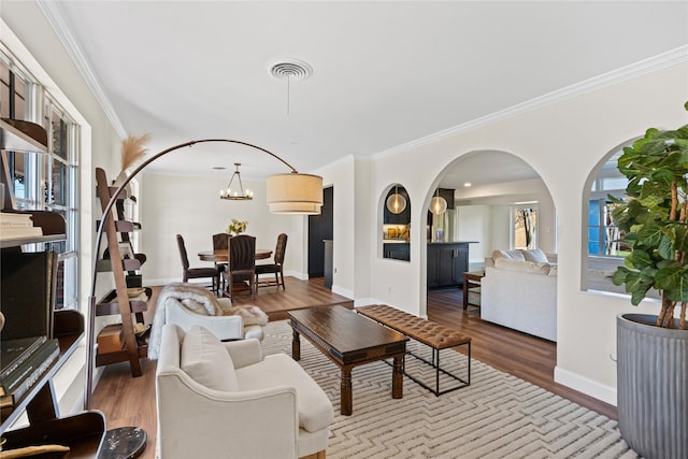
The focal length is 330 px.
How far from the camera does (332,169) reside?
638cm

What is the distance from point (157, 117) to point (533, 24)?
367cm

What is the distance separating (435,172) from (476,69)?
194cm

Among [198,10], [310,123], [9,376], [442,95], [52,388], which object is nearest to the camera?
[9,376]

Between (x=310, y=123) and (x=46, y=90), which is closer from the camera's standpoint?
(x=46, y=90)

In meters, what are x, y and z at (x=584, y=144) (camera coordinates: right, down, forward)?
(2.00, -0.71, 2.76)

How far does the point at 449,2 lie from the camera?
1777 mm

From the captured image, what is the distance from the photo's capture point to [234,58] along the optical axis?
2.39m

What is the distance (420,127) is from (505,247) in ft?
27.2

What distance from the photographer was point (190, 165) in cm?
661

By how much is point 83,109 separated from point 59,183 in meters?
0.60

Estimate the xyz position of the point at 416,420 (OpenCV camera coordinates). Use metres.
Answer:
(0.51, 1.34, 2.31)

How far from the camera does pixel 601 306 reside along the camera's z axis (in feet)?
8.67

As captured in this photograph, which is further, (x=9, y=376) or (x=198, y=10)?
(x=198, y=10)

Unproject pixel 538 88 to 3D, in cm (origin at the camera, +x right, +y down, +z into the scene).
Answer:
(167, -121, 286)

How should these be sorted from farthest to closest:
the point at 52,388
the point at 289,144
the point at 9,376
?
1. the point at 289,144
2. the point at 52,388
3. the point at 9,376

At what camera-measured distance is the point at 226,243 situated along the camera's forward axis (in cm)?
736

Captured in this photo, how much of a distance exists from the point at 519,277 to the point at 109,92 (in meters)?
4.88

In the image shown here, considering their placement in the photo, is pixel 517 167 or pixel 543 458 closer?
pixel 543 458

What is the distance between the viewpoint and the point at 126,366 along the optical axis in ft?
10.7

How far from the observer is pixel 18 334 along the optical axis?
40.0 inches

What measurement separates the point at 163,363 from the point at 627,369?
2596mm

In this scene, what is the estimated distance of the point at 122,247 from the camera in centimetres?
320
